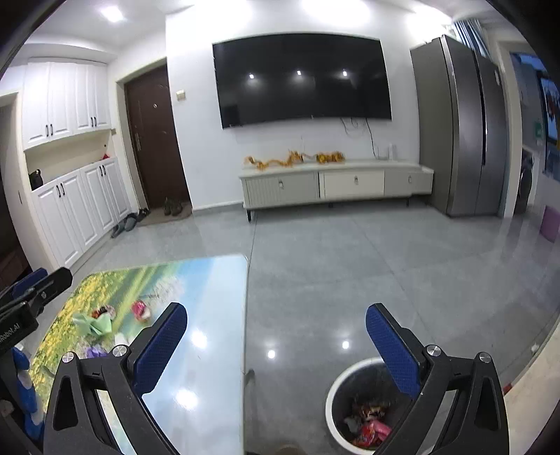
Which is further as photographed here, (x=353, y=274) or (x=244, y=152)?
(x=244, y=152)

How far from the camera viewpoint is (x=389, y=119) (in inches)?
62.29

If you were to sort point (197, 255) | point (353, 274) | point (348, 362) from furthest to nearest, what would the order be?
point (197, 255) > point (353, 274) > point (348, 362)

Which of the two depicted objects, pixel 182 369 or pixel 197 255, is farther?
pixel 197 255

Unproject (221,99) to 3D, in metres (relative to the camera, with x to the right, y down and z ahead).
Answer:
(-0.481, -1.254, 1.510)

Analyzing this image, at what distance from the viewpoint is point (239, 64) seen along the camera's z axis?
4.425ft

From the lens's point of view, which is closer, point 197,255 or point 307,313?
point 307,313

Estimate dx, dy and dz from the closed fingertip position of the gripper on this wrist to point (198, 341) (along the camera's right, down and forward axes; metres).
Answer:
(-0.129, 0.122, 0.181)

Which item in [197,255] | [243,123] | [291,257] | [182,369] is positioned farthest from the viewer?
[243,123]

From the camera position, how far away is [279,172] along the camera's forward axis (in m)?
1.664

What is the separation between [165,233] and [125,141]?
157.1 cm

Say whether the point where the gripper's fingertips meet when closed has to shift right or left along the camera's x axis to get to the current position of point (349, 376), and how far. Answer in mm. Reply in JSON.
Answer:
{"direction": "right", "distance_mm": 165}

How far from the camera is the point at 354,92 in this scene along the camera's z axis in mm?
1478

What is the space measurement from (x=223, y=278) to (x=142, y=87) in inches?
120.50

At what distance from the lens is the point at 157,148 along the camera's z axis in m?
2.318

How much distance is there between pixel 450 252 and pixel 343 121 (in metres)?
1.432

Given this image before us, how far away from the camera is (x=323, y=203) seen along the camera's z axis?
205.0 centimetres

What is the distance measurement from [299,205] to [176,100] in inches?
64.09

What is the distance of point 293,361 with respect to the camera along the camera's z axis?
2.342 feet

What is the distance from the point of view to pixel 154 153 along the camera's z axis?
2.350 meters

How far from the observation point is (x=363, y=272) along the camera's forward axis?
3.643ft

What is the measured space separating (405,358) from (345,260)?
1.212 meters

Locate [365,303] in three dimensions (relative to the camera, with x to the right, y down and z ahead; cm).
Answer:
(41.5, 27.5, 91.5)

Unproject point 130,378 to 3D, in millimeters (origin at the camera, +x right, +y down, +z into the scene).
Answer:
(-54, 50, 54)

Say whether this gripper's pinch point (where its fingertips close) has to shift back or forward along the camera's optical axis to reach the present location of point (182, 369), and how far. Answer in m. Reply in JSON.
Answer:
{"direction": "forward", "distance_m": 0.132}

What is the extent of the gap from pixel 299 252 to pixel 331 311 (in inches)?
20.37

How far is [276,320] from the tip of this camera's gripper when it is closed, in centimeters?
82.9
